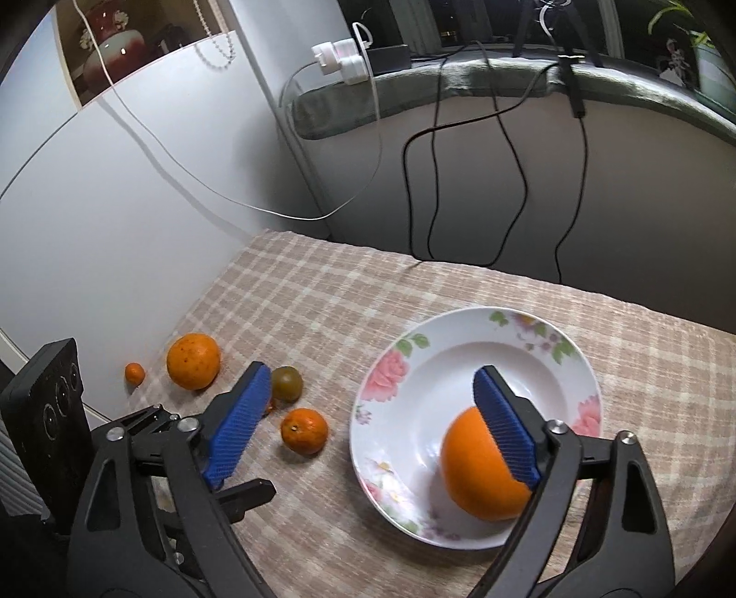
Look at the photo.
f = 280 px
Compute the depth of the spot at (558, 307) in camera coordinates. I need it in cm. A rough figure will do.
23 centimetres
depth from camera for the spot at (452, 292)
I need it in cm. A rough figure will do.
28 centimetres
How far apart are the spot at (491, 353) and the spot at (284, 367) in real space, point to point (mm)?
182 millimetres
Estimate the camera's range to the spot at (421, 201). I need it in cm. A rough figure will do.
43 centimetres
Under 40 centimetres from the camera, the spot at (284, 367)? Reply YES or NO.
YES
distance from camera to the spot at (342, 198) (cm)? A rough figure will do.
54 centimetres
